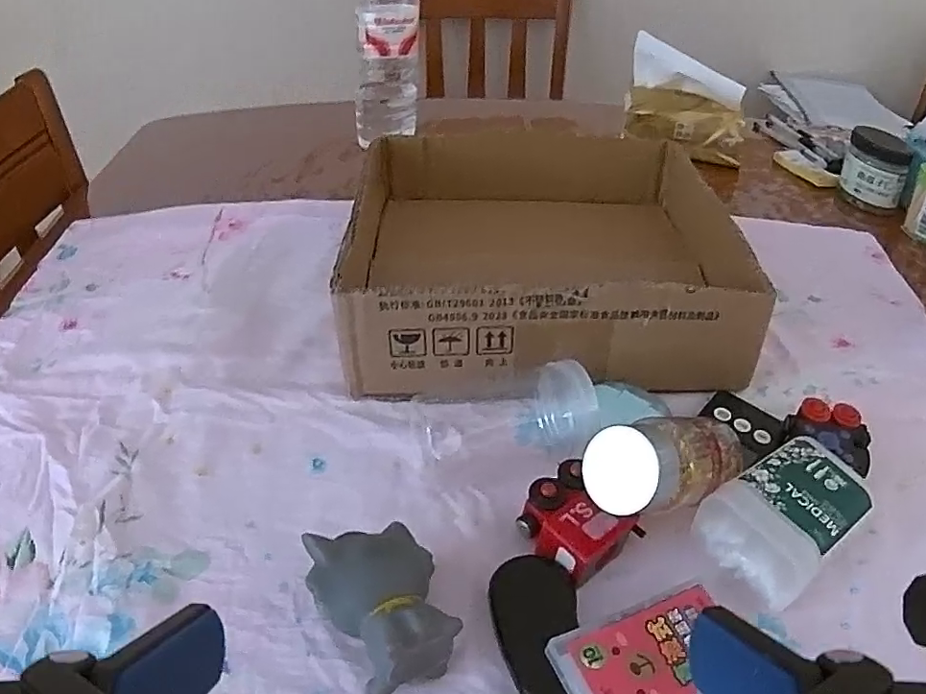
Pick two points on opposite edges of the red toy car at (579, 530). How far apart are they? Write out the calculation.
True size ≈ 5.2 cm
Endpoints: (531, 483), (610, 560)
Size in the image = √((610 − 531)² + (560 − 483)²) = 110 px
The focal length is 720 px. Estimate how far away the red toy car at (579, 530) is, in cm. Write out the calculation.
Depth = focal length × true size ÷ size in the image = 720 × 5.2 ÷ 110 = 34.0 cm
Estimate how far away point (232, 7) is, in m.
1.22
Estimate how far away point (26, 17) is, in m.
1.16
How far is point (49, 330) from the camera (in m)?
0.47
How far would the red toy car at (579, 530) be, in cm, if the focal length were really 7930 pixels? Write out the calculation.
Depth = focal length × true size ÷ size in the image = 7930 × 5.2 ÷ 110 = 374.9 cm
